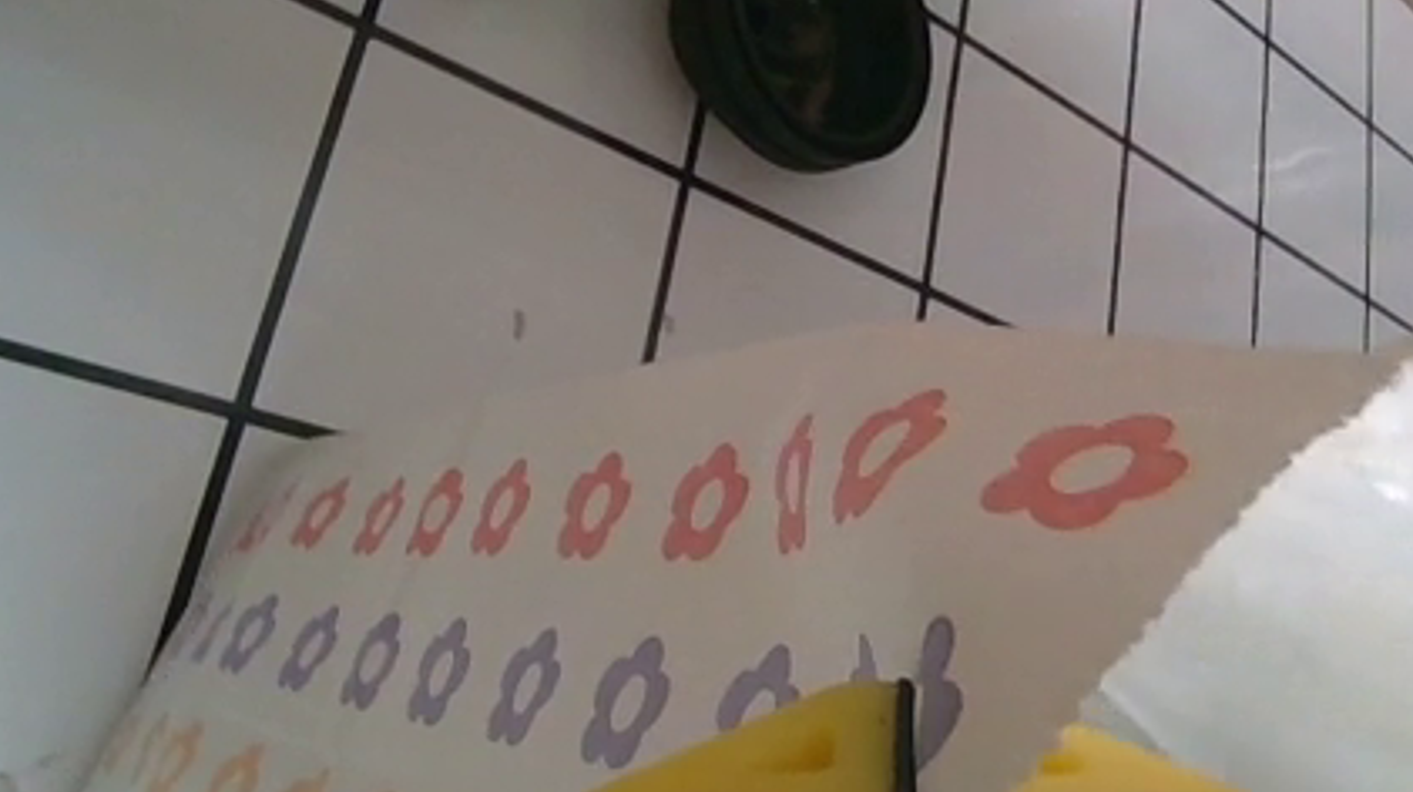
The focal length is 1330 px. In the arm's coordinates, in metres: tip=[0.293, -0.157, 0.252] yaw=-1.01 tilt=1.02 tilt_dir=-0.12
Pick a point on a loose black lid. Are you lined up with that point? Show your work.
Loose black lid: pixel (803, 18)
Spot straight below the gripper: (33, 666)
Offset right in the image ≈ 0.177 m
Offset up in the image ≈ 0.191 m
Image right, in the arm's axes = (cos(yaw), sin(yaw)) = (cos(-1.01), sin(-1.01)) = (0.532, -0.847)
Image up, in the arm's axes = (-sin(yaw), cos(yaw)) = (0.847, 0.532)
Move = offset right × image right + offset up × image up = 0.177 × (0.532, -0.847) + 0.191 × (0.847, 0.532) = (0.256, -0.048) m
New position = tip + move = (0.293, -0.157) + (0.256, -0.048) = (0.549, -0.205) m
Distance to move = √(0.256² + (-0.048)²) = 0.260 m
Lined up (within 0.02 m)? 0.260 ≥ 0.02, so no
